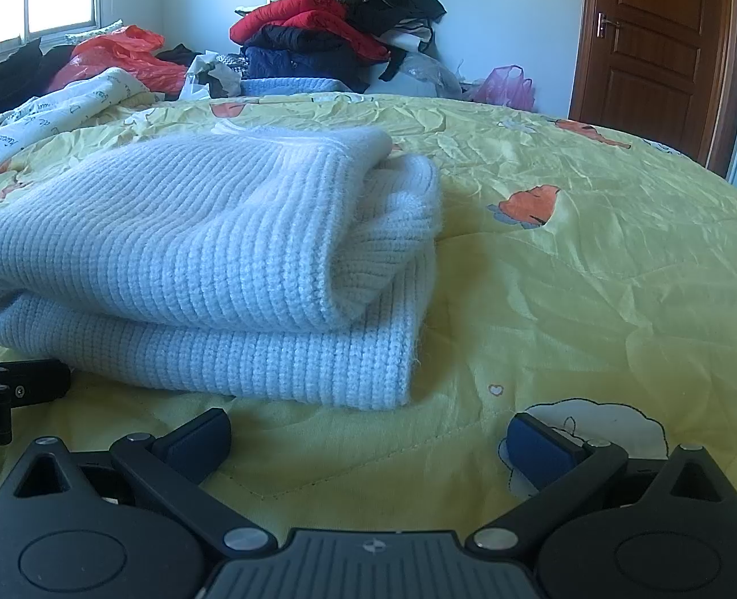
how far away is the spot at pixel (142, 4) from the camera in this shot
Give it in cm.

198.6 centimetres

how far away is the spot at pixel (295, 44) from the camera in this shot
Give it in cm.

143.2 centimetres

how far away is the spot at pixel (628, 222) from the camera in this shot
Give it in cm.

28.6 centimetres

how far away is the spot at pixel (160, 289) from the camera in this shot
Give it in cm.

12.2 centimetres

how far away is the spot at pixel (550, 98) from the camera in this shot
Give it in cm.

193.7 centimetres

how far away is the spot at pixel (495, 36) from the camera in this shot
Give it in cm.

184.9 centimetres

